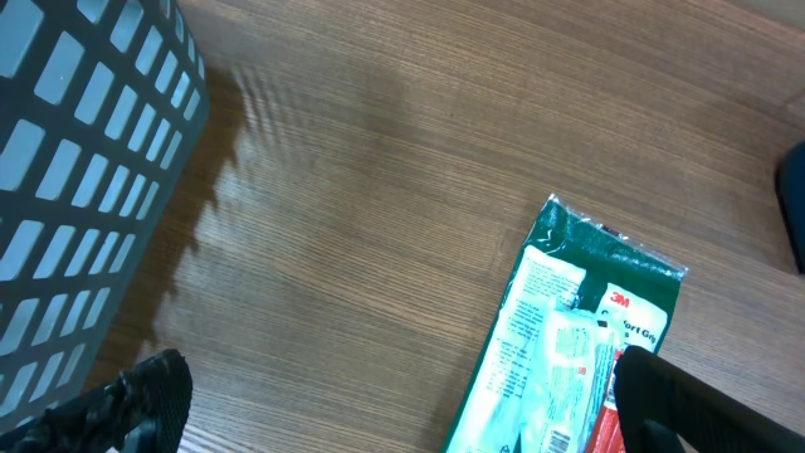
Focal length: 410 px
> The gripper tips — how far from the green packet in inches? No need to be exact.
roughly 11 inches
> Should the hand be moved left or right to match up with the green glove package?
right
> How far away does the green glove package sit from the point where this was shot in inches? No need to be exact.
roughly 12 inches
